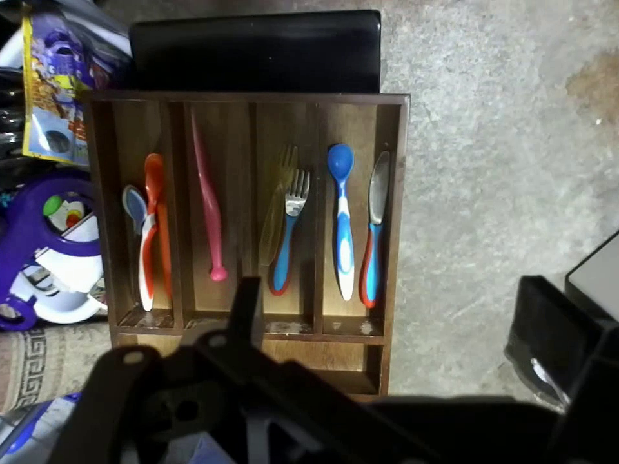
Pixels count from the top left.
Tell me the distance from the viewpoint to the wooden tray @ <235, 193>. Reply in plain English.
I'd estimate 47.6 centimeters.
From the camera, how far is the surface at <549, 22>? Reply in plain English.
103.8 centimeters or so.
Measure the wooden tray @ <235, 193> to the surface at <614, 309>, straight line. Reply in plain English.
The distance is about 93.6 centimeters.
I need the actual distance from the surface at <550, 191> to the surface at <549, 22>, not the on-screen one. Reply in plain English.
About 37.7 centimeters apart.
Is the surface at <514, 172> out past 47 centimeters from the camera? Return a boolean.
True
Compute the depth of the surface at <396, 223> in camera coordinates. Reply in plain English.
Looks like 44.9 centimeters.
What's the distance to the surface at <269, 154> from the camera position? Reply in plain English.
About 46.1 centimeters from the camera.
Quick one: the surface at <69, 272> or the surface at <550, 191>, which is farther out from the camera? Reply in plain English.
That would be the surface at <550, 191>.
